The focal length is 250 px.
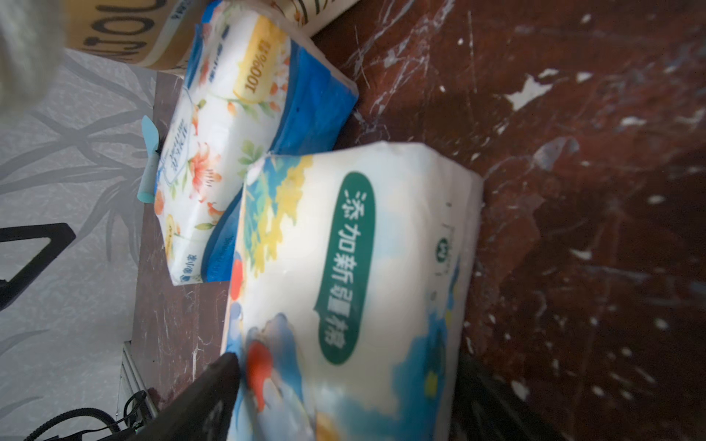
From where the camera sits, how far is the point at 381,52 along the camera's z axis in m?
0.136

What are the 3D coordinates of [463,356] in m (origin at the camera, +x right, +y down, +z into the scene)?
(0.044, 0.046, 0.091)

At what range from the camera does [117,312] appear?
59.1 centimetres

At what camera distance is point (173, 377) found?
0.332 meters

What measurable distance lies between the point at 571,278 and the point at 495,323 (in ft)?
0.091

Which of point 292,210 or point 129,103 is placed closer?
point 292,210

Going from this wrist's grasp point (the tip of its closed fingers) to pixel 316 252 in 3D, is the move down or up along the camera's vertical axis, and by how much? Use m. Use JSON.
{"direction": "up", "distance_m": 0.042}

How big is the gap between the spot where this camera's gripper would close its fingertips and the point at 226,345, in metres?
0.050

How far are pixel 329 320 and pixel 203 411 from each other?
0.144 feet

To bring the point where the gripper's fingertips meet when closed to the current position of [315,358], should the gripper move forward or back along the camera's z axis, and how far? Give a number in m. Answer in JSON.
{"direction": "back", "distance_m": 0.021}

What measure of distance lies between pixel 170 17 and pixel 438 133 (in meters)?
0.150

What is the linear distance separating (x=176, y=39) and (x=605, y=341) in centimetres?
23.9

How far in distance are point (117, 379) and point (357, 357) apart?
0.823 meters

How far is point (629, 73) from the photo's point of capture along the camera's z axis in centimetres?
7.3

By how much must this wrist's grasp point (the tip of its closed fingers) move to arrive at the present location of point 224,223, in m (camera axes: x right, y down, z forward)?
(-0.060, -0.050, 0.027)

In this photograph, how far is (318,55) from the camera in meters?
0.115

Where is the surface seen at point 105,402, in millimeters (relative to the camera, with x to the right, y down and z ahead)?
(-561, 396, 579)

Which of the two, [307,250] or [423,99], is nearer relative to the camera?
[307,250]

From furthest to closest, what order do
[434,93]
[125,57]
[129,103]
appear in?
[129,103], [125,57], [434,93]

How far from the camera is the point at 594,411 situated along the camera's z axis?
7.3cm

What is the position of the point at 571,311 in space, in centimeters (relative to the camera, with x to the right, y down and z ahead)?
(7.1, 2.6, 7.8)

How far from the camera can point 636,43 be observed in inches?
2.87

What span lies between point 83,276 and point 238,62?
2.380 feet

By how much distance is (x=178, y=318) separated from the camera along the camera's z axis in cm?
33.5

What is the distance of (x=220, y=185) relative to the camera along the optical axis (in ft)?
0.368

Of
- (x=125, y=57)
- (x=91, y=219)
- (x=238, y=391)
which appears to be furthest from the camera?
(x=91, y=219)

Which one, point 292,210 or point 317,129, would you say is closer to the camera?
point 292,210
